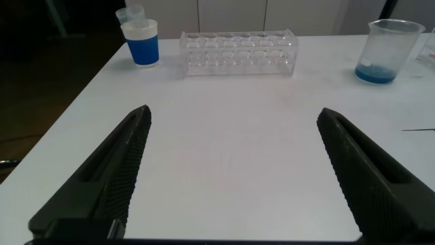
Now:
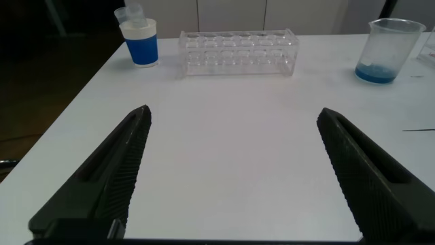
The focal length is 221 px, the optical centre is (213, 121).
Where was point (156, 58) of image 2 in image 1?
[157, 59]
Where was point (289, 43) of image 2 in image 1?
[289, 43]
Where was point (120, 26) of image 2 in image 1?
[121, 26]
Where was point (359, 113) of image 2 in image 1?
[359, 114]
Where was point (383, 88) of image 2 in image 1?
[382, 89]
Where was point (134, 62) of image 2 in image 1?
[135, 62]
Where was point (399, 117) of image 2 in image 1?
[399, 117]
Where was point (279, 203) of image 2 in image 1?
[278, 202]
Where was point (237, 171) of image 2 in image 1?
[237, 171]
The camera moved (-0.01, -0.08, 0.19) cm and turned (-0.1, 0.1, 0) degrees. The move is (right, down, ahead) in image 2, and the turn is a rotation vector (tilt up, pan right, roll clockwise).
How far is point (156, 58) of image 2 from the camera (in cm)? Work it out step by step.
Same point in image 1: (157, 59)
Lens distortion: small
Corrected for the turn = (157, 59) rotated by (0.1, -0.1, 0) degrees = (157, 59)
Disparity in x = 157 − 156 = 1 px, too small to triangulate
Estimated depth ≈ 51.3 cm
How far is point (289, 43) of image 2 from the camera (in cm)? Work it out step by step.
Same point in image 1: (289, 43)
Lens distortion: small
Corrected for the turn = (289, 43) rotated by (0.1, -0.1, 0) degrees = (289, 43)
Disparity in x = 289 − 289 = 0 px, too small to triangulate
Estimated depth ≈ 42.9 cm
